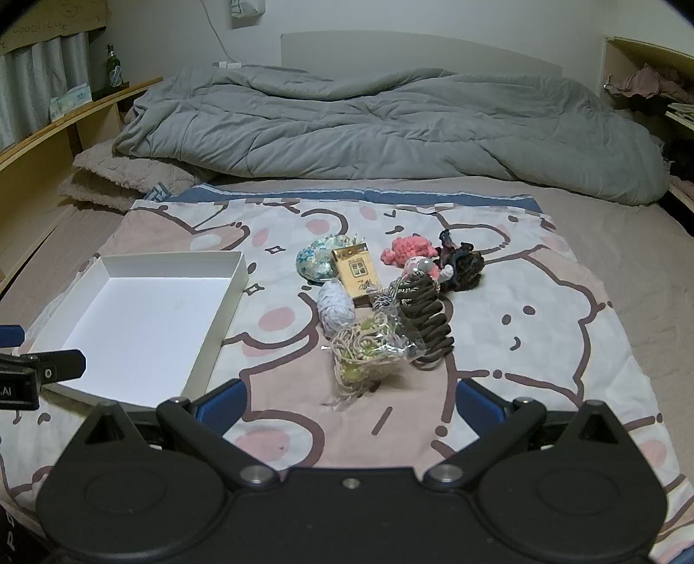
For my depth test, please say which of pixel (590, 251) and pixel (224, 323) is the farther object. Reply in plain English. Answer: Pixel (590, 251), it's more distant.
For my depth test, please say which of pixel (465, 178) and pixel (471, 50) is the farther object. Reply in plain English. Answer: Pixel (471, 50), it's more distant.
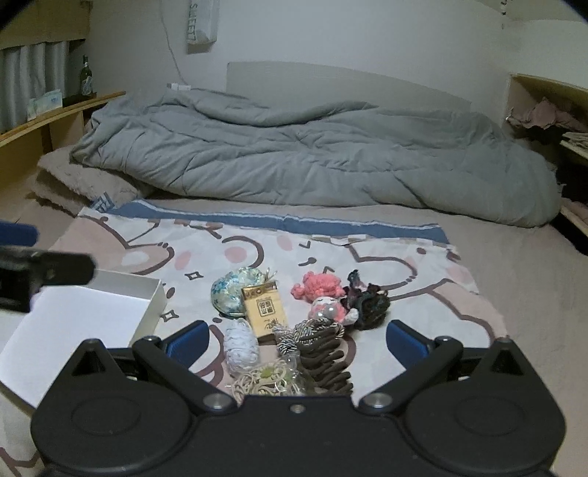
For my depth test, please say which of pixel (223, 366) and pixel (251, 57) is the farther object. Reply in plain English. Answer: Pixel (251, 57), it's more distant.
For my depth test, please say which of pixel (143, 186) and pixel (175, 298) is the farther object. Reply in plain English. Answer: Pixel (143, 186), it's more distant.
